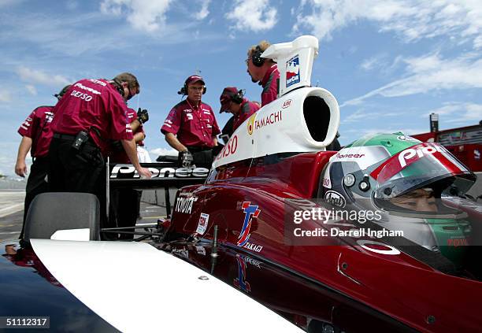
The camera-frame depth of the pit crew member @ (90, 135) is four hundred seven centimetres.
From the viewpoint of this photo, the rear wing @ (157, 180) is four hundred thirty-nine centimetres away.
